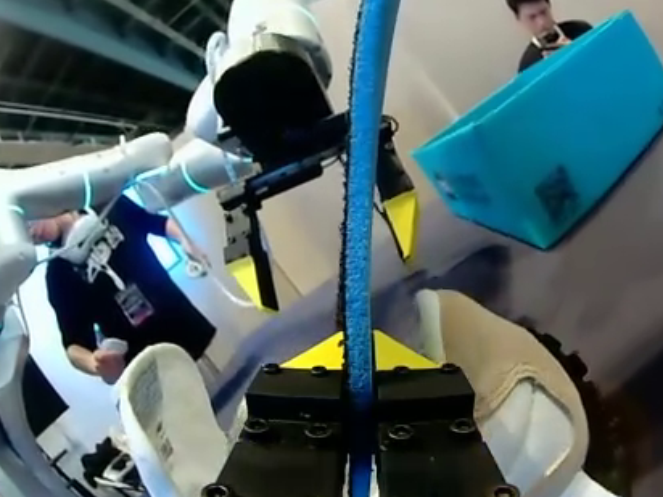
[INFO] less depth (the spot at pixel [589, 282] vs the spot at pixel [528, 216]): The spot at pixel [589, 282].
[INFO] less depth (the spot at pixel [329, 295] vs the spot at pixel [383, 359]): The spot at pixel [383, 359].
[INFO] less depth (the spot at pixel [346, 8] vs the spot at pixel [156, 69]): The spot at pixel [346, 8].
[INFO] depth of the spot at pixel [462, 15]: 54.6 inches.
